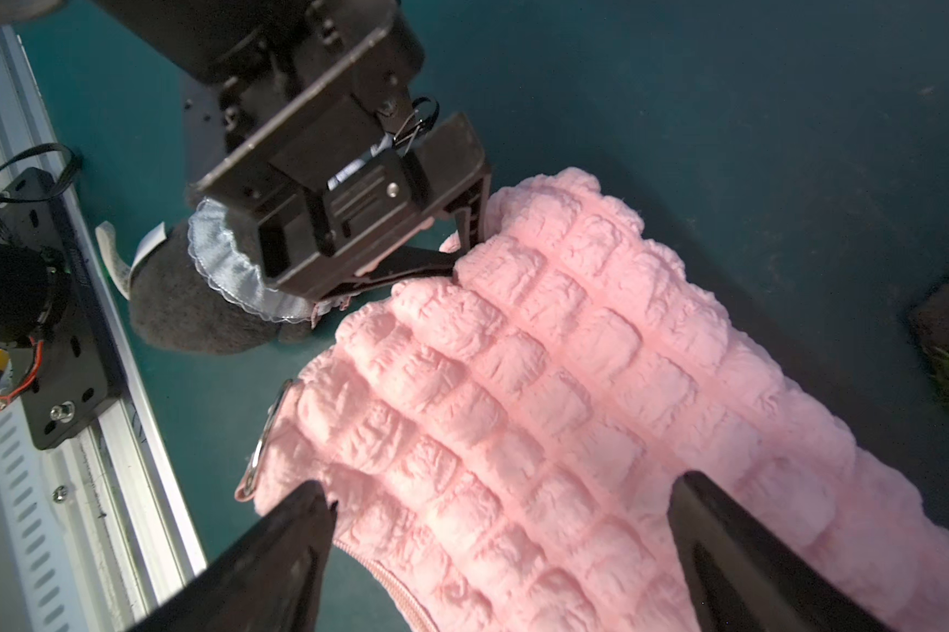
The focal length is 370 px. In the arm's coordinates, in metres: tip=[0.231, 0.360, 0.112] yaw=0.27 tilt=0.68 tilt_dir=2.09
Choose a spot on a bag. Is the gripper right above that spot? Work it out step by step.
Bag: pixel (534, 412)
Where the gripper would land: (512, 472)
Gap right in the picture ~ 0.008 m
Gap up in the picture ~ 0.019 m
Picture right, in the arm's axes = (cos(yaw), sin(yaw)) = (cos(0.27), sin(0.27)) = (0.964, 0.267)
Picture up, in the arm's axes = (-sin(yaw), cos(yaw)) = (-0.267, 0.964)
Move = gap right * picture right + gap up * picture up = 0.008 * (0.964, 0.267) + 0.019 * (-0.267, 0.964) = (0.003, 0.020) m
Target = tip + move = (0.231, 0.360) + (0.003, 0.020) = (0.234, 0.380) m
Distance to move = sqrt(0.003**2 + 0.020**2) = 0.02022 m
Lined up (within 0.02 m)? 0.02022 >= 0.02, so no
